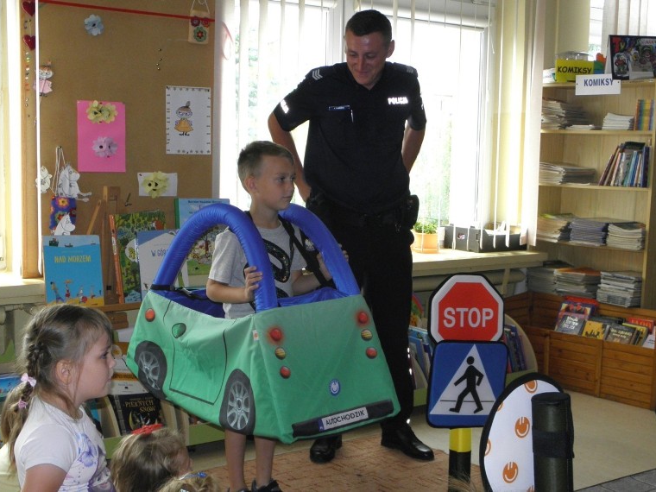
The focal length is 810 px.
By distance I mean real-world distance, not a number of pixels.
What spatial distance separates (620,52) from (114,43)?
2.93 metres

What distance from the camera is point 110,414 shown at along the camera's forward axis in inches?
127

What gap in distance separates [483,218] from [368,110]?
215 cm

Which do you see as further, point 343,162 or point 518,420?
point 343,162

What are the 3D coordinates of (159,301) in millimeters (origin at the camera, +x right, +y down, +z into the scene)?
(-515, 170, 2487)

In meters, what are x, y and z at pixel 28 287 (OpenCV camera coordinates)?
(-1.21, 0.17, 3.30)

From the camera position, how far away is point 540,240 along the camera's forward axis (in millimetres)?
5166

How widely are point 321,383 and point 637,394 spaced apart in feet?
9.04

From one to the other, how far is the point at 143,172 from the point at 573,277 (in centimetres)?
269

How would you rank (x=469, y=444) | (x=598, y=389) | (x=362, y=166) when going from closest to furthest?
1. (x=469, y=444)
2. (x=362, y=166)
3. (x=598, y=389)

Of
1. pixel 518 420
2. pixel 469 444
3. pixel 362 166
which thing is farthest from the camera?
pixel 362 166

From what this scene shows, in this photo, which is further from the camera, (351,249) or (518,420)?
(351,249)

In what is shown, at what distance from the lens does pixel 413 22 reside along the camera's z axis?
14.9 ft

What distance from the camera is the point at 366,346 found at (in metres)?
2.31

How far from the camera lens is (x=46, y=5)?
11.0 ft

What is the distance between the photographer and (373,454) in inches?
132

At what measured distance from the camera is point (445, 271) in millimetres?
4658

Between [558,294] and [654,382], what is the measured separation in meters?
0.91

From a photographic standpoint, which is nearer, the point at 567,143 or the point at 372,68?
the point at 372,68

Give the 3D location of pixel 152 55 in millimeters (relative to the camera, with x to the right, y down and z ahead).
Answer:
(-781, -846, 3622)

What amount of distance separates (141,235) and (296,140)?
111cm

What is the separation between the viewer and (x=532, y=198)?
5.00m

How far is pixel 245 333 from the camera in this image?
7.01 feet
